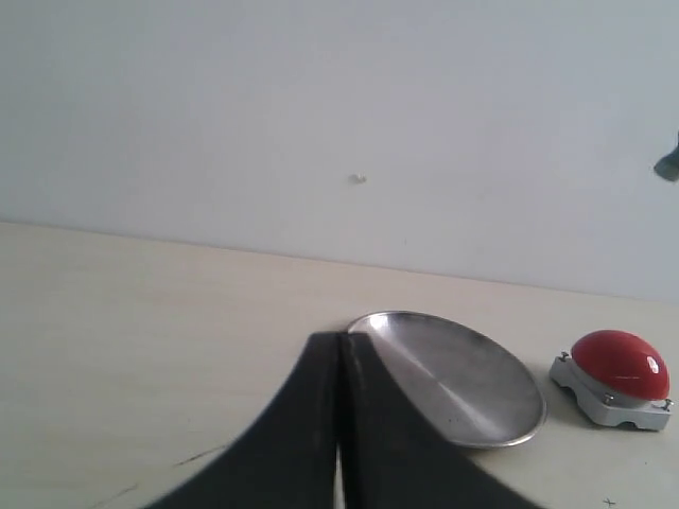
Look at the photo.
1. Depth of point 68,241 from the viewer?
63.0 cm or so.
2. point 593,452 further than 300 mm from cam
yes
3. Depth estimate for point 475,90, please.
66.2 cm.
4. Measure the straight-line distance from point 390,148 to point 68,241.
Estimated: 41.2 cm.
